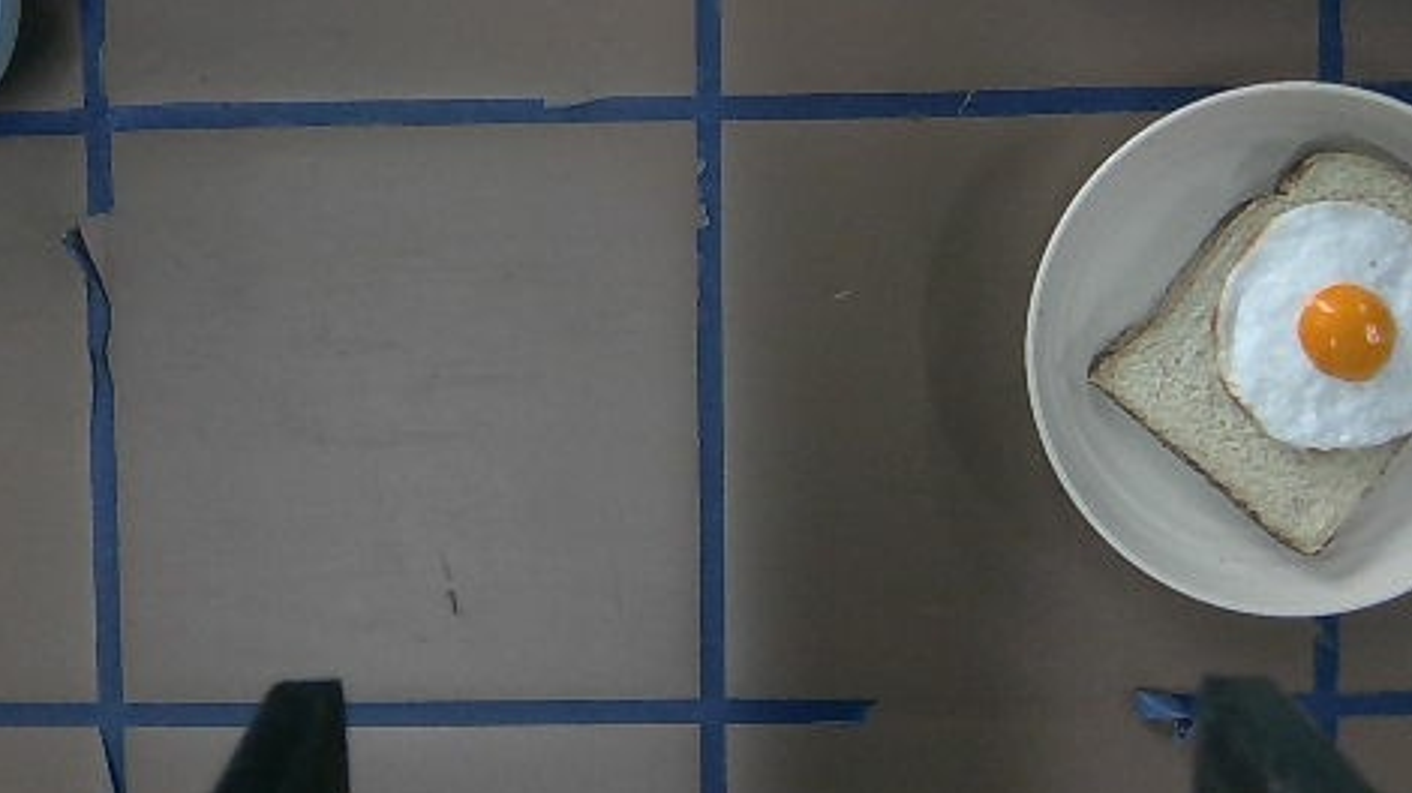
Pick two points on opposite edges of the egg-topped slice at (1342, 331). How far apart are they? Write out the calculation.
Real size ≈ 9.0 cm
Endpoints: (1342, 202), (1342, 446)
Apparent size = 446 - 202 = 244 px
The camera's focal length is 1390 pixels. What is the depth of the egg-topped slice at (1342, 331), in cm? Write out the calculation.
Distance from the camera = focal length × real size / apparent size = 1390 × 9.0 / 244 = 51.3 cm
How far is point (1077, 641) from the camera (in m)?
0.545
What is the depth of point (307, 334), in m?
0.547
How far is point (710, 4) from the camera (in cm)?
54.0
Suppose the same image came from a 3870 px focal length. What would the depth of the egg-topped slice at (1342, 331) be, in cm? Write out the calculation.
Distance from the camera = focal length × real size / apparent size = 3870 × 9.0 / 244 = 142.7 cm
